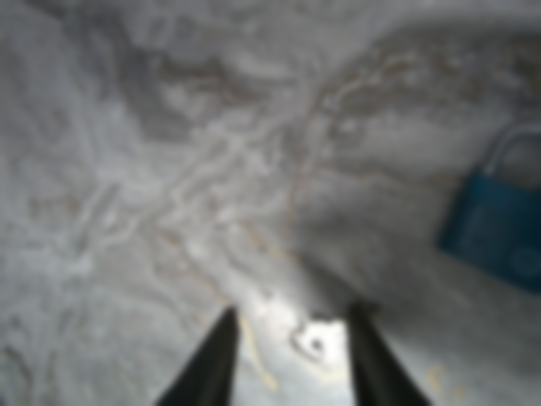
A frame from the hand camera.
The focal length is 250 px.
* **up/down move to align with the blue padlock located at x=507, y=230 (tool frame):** up by 1.1in
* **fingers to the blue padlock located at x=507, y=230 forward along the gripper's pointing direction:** 0.6in
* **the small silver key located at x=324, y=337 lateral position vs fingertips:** right by 0.7in
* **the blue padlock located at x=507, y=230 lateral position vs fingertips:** right by 3.4in
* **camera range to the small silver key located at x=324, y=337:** 5.0in
